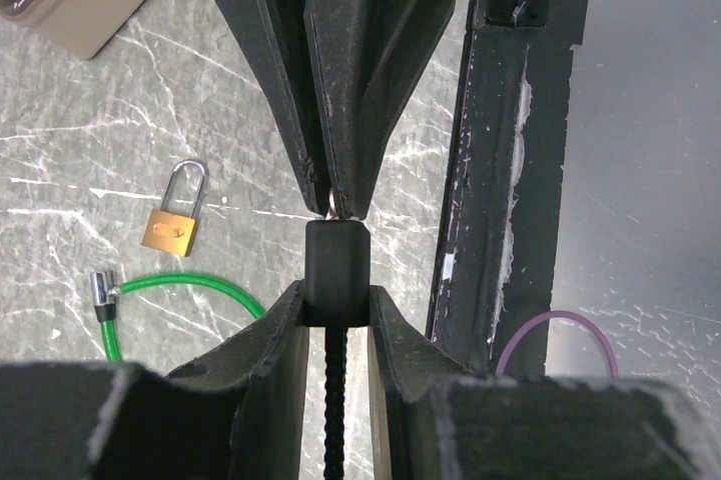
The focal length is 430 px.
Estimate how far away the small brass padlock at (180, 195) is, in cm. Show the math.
Real span ≈ 11.7 cm
Edges: (164, 251), (191, 159)
Span in pixels = √((191 − 164)² + (251 − 159)²) = 96 px
Distance from the camera = focal length × real span ÷ span in pixels = 430 × 11.7 ÷ 96 = 52.4 cm
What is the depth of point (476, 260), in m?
0.477
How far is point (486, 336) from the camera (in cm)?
46.4
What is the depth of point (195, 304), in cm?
50.2
